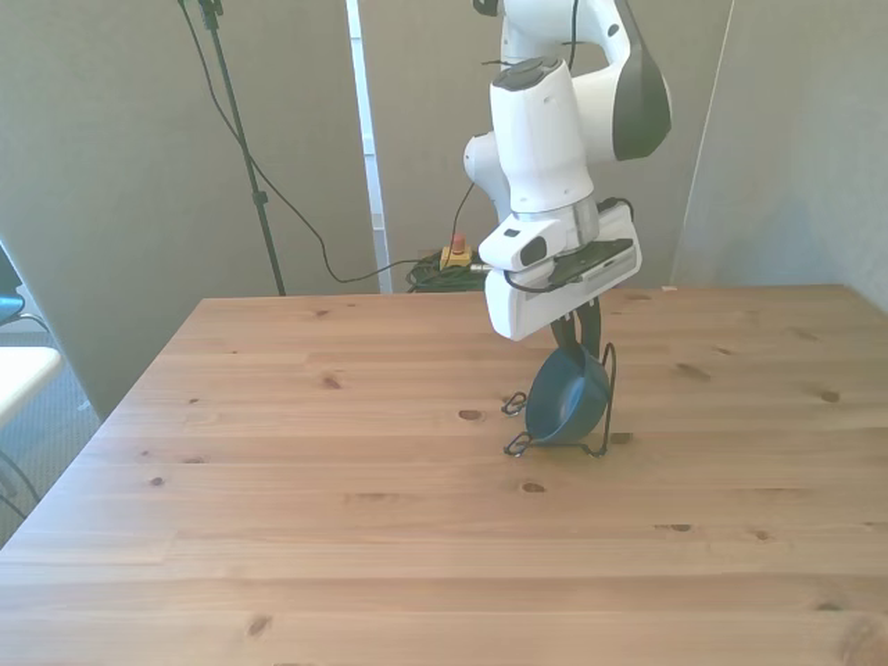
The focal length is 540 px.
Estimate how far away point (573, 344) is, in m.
0.63
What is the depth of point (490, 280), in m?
0.57
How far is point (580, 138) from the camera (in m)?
0.52
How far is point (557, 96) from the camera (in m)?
0.49
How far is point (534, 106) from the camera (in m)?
0.49
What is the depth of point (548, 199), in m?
0.53
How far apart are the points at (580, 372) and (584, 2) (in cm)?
43.4
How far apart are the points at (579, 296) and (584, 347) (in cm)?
8.6
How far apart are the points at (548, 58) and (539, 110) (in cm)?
5.7
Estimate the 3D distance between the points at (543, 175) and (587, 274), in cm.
13.4
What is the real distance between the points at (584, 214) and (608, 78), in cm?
14.5
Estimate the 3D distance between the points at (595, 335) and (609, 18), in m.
0.36
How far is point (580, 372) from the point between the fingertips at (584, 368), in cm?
2.1
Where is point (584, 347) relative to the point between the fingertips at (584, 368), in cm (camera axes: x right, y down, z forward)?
-0.1, -2.6, -0.4
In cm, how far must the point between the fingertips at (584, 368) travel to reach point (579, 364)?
2.7
